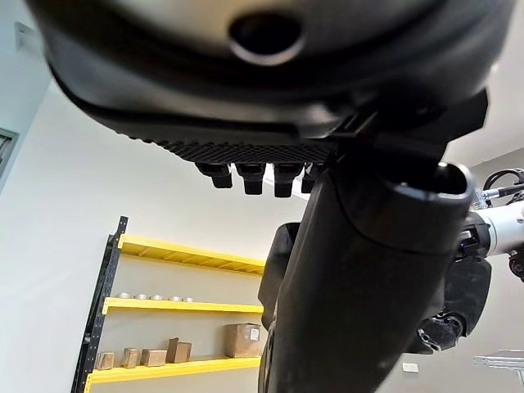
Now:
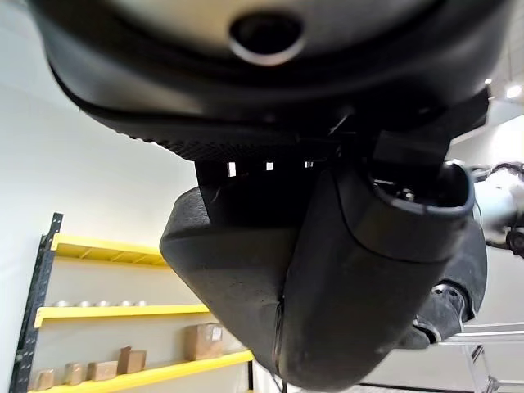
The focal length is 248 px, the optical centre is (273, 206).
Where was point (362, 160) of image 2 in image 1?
on the gripper
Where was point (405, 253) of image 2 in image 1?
on the gripper
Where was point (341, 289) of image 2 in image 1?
on the gripper
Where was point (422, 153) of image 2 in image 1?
on the gripper
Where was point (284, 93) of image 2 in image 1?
on the gripper
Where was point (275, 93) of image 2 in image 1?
on the gripper
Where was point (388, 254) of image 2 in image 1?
on the gripper
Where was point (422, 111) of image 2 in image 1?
on the gripper
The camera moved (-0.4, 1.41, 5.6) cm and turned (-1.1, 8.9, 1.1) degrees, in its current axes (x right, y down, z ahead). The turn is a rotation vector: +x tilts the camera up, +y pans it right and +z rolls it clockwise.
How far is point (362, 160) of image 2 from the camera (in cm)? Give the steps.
Same point in image 1: it moves with the camera, so can't triangulate
Depth ≈ 6.3 cm
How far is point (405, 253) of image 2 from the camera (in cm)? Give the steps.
Same point in image 1: it moves with the camera, so can't triangulate
Depth ≈ 6.6 cm
